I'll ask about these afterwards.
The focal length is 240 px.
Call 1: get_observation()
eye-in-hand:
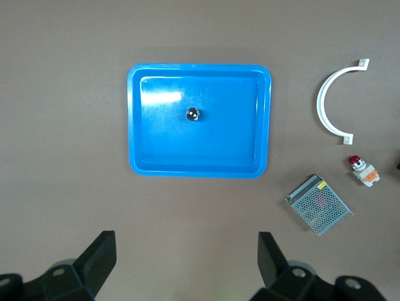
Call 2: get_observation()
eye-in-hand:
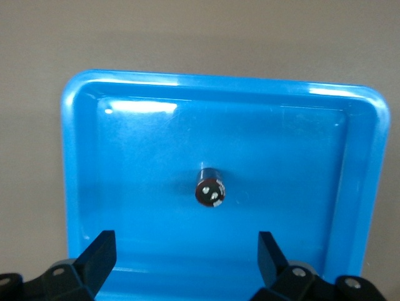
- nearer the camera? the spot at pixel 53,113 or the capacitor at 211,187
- The capacitor at 211,187 is closest.
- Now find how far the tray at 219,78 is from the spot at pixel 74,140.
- Approximately 15.9 cm.
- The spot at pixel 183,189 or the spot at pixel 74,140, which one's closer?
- The spot at pixel 74,140, it seems.
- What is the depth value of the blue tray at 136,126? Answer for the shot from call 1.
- Estimated at 58.7 cm.
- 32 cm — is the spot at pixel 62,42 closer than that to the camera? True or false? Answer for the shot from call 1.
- False.
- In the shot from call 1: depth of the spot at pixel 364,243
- It's roughly 63.7 cm from the lens.
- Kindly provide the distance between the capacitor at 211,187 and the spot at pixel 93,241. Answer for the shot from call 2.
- About 12.3 cm apart.
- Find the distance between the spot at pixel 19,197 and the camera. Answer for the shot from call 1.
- The spot at pixel 19,197 sits about 64.2 cm away.
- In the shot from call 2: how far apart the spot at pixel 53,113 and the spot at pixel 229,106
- I get 20.0 cm.
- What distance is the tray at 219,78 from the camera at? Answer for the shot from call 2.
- It's roughly 23.7 cm from the lens.
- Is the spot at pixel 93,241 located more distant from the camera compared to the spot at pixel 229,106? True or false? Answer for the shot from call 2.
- False.
